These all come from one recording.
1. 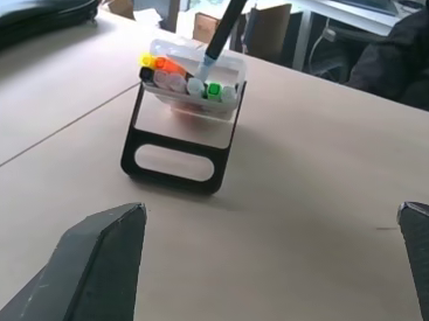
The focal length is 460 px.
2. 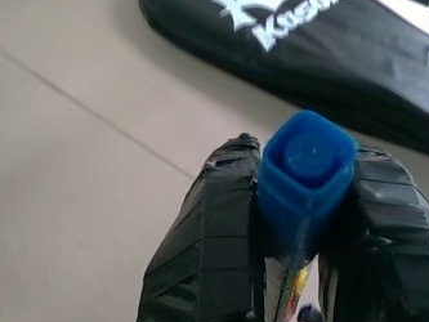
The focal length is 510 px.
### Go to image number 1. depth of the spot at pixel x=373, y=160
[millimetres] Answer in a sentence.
Seen from the camera, the spot at pixel x=373, y=160 lies at a depth of 446 millimeters.

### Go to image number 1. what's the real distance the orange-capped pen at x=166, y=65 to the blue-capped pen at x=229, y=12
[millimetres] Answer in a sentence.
The direct distance between the orange-capped pen at x=166, y=65 and the blue-capped pen at x=229, y=12 works out to 58 millimeters.

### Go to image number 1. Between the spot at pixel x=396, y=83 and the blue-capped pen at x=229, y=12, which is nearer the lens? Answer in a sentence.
Comparing the blue-capped pen at x=229, y=12 and the spot at pixel x=396, y=83, the smaller distance from the camera belongs to the blue-capped pen at x=229, y=12.

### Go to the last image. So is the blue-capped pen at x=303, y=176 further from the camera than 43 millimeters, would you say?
yes

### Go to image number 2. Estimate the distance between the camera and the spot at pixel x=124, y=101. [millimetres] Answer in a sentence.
Relative to the camera, the spot at pixel x=124, y=101 sits at a depth of 433 millimeters.

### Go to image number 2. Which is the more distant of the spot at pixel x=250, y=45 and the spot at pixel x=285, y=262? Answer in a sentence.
Looking at the spot at pixel x=250, y=45 and the spot at pixel x=285, y=262, the one further back is the spot at pixel x=250, y=45.

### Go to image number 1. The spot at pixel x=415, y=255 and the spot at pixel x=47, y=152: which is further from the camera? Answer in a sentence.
Of the pair the spot at pixel x=415, y=255 and the spot at pixel x=47, y=152, the one farther out is the spot at pixel x=47, y=152.

